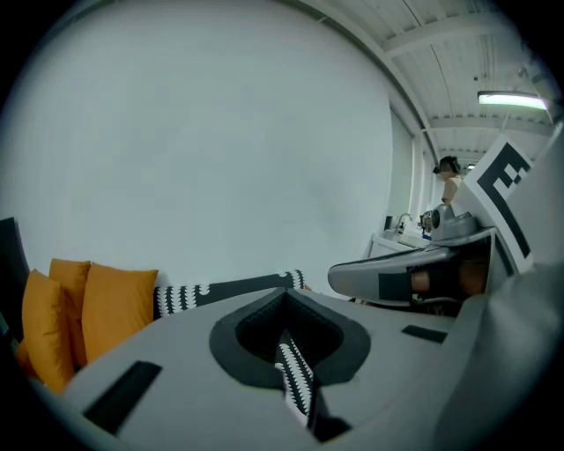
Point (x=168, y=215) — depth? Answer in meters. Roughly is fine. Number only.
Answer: 0.41
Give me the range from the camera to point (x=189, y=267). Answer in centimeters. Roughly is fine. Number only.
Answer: 48
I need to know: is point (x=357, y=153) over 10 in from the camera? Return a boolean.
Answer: true
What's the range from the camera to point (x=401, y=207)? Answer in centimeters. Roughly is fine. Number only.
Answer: 172
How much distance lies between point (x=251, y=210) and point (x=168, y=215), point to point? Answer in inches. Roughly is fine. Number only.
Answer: 13
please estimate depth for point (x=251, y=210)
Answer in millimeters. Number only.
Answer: 559
